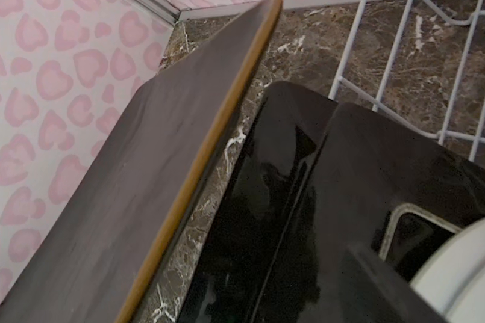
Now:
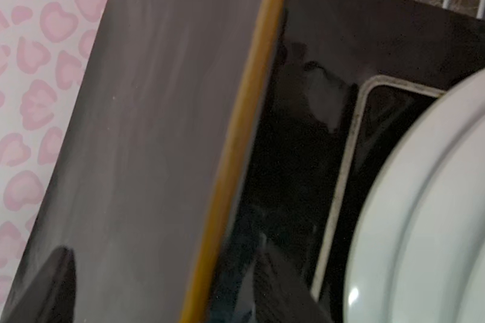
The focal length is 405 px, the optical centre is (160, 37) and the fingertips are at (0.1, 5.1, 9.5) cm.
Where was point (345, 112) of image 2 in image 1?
[378, 232]
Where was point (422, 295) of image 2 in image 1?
out of view
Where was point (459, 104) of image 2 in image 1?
[475, 242]
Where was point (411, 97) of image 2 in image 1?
[431, 227]
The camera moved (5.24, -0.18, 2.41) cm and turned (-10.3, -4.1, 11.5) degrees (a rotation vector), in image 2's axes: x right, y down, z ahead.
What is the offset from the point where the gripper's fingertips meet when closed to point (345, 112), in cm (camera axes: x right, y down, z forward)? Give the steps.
Match in image 1: (378, 232)
Lens distortion: small
Without the rotation = (378, 232) rotated by (10.3, 4.1, -11.5) degrees = (430, 107)
Disparity in x = 430 - 345 = 85 px
Pixels from centre = 430 - 160 = 270 px
Depth = (focal length * move right - pixels from centre * move ahead) / disparity = (405 * 5.24 - 270 * 2.41) / 85 = (2122.2 - 650.7) / 85 = 1471.5 / 85 = 17.3 cm
Right of the camera ≈ 7.9 cm
Down from the camera ≈ 3.0 cm
Offset = (right, down, depth) - fingertips = (7.9, 3.0, 17.3) - (0.1, 5.1, 9.5) = (7.8, -2.1, 7.8) cm
Is that point where the fingertips would close? no
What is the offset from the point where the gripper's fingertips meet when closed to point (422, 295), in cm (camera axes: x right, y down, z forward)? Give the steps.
Match in image 1: out of view, so can't triangulate
Depth ≈ 15.0 cm
Right of the camera ≈ 9.7 cm
Down from the camera ≈ 8.9 cm
Offset = (right, down, depth) - fingertips = (9.7, 8.9, 15.0) - (0.1, 5.1, 9.5) = (9.6, 3.8, 5.5) cm
Is that point where the fingertips would close? no
